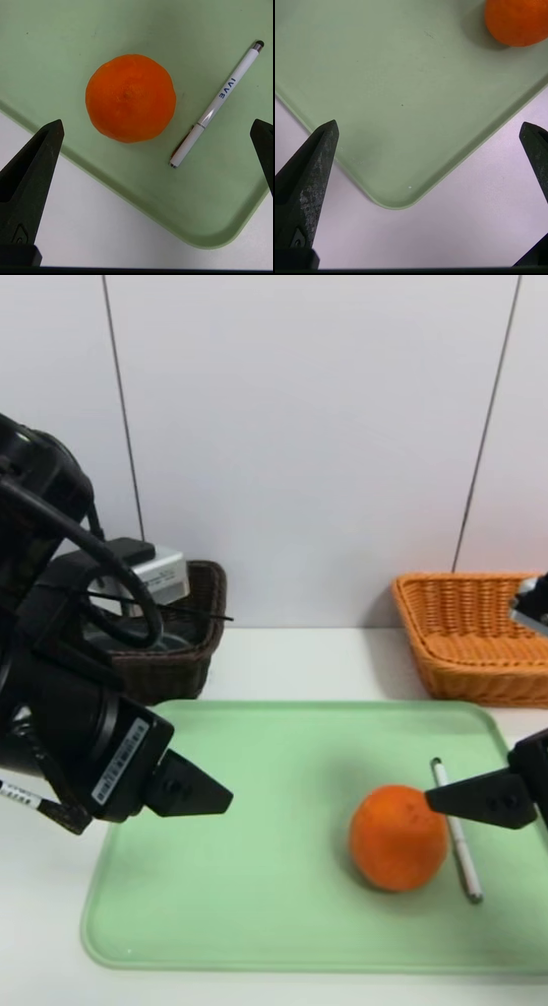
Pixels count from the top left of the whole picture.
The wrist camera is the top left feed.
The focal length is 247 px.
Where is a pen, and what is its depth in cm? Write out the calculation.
Position in the image: (214, 107)
Opposite edges: (170, 165), (260, 40)
Apparent span = sqrt((260 - 170)^2 + (165 - 40)^2) = 154 px
True span ≈ 13.8 cm
Distance = focal length * true span / apparent span = 247 * 13.8 / 154 = 22.1 cm
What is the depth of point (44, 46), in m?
0.263
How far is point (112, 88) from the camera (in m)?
0.176
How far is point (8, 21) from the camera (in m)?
0.271
